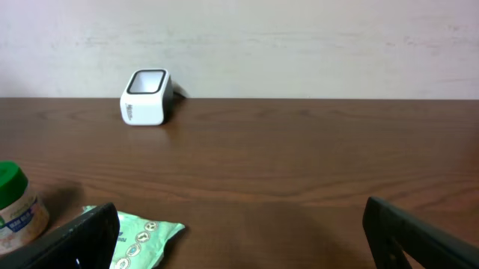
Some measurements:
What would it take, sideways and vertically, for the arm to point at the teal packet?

left 3.8 inches; down 5.1 inches

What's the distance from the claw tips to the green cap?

roughly 11.0 inches

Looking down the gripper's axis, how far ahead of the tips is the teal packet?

roughly 4.4 inches

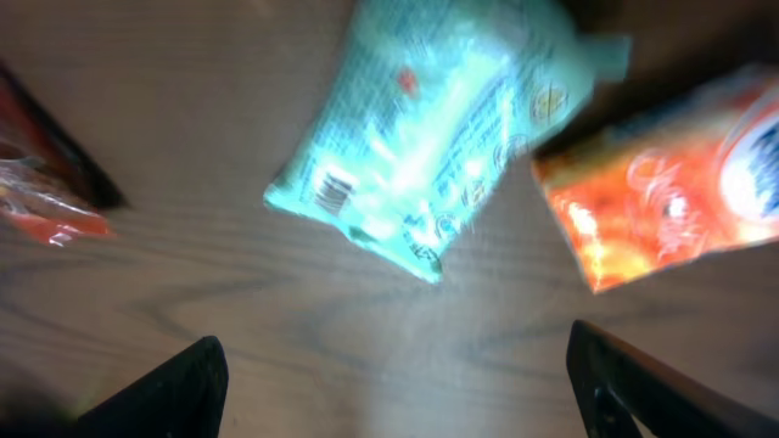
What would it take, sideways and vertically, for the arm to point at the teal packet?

right 0.9 inches; up 2.4 inches

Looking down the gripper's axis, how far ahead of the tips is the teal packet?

roughly 1.8 inches

